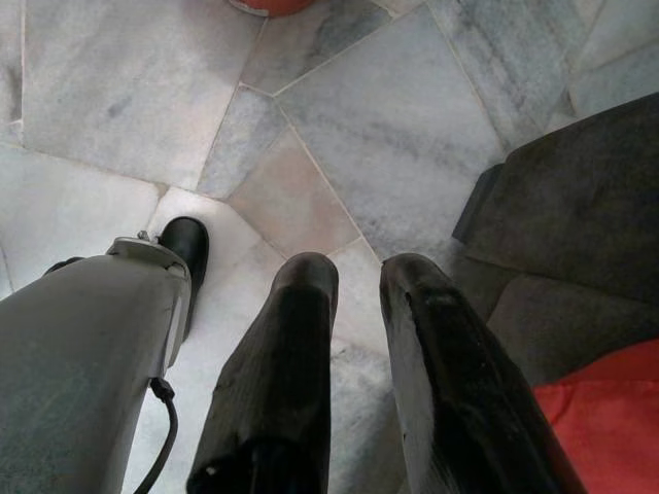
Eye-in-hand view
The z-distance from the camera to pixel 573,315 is 36.3 cm.
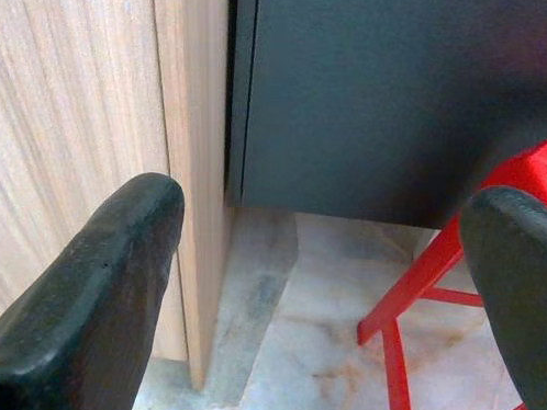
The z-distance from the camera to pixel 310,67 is 43.2 cm.
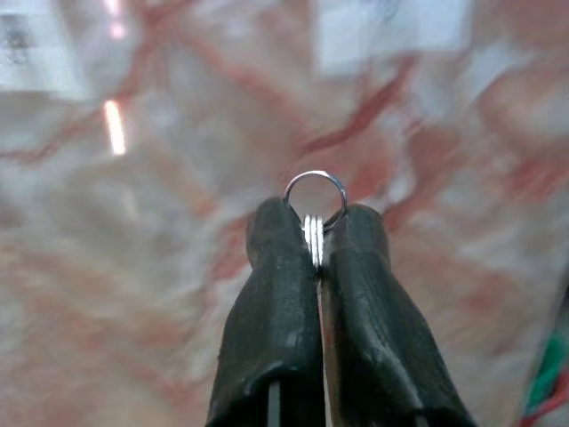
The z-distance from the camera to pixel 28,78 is 30.0 cm.
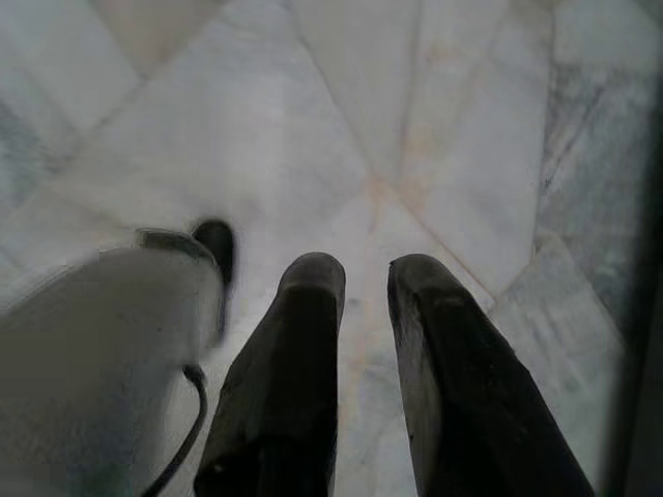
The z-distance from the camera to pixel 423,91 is 66.0 cm.
